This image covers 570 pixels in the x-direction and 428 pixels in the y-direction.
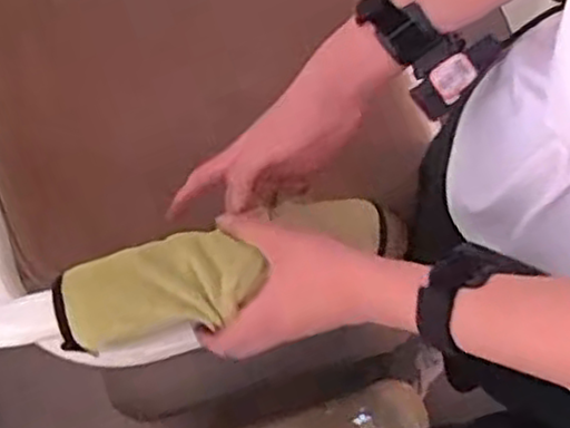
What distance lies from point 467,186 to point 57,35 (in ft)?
2.070

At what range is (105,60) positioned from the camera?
1017 millimetres

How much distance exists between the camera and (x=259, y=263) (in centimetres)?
56.4

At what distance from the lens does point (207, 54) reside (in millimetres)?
1081

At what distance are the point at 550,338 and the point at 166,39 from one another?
759mm

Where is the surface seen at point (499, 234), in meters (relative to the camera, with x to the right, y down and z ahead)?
(0.149, 0.014, 0.552)

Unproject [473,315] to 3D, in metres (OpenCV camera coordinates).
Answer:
(0.110, 0.060, 0.463)

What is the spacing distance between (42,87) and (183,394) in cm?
45.6

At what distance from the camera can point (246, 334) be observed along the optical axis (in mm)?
570

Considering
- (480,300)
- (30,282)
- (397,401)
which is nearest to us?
(480,300)

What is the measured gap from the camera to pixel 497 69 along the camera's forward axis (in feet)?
1.872

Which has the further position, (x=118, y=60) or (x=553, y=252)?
(x=118, y=60)

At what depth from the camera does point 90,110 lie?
3.284 feet

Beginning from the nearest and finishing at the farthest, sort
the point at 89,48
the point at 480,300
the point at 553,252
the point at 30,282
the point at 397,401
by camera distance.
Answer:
the point at 480,300, the point at 553,252, the point at 30,282, the point at 89,48, the point at 397,401

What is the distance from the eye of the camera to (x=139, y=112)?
1031mm

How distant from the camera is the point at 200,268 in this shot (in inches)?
21.81

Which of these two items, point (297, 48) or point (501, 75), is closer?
point (501, 75)

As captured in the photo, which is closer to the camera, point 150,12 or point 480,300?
point 480,300

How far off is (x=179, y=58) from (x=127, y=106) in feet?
0.342

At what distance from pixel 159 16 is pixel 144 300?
2.019ft

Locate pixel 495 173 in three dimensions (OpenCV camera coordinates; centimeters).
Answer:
(14.4, -2.8, 54.3)

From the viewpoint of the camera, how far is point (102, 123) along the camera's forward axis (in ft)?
3.290

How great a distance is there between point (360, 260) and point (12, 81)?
1.947 ft
